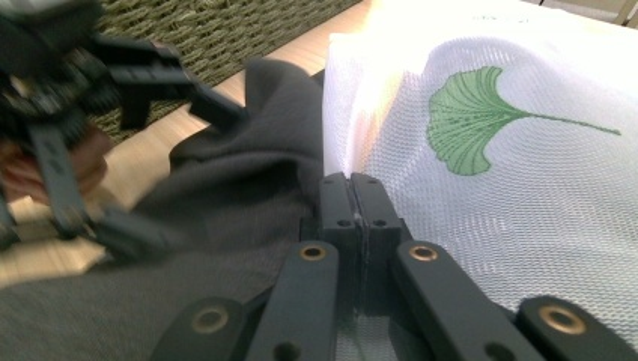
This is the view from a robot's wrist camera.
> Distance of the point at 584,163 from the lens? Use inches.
6.1 in
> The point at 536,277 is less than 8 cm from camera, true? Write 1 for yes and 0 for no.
0
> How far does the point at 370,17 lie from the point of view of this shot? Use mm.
386 mm
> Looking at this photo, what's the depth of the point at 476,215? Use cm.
14.0 cm
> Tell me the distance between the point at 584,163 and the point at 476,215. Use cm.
6.5 cm
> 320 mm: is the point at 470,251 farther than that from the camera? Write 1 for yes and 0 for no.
0
